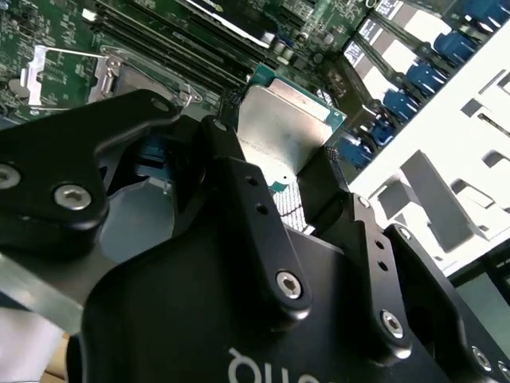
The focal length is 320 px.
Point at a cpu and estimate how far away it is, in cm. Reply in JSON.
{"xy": [283, 128], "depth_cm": 14.7}
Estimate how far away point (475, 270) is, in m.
1.723
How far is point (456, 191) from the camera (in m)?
0.394
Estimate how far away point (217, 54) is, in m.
0.293
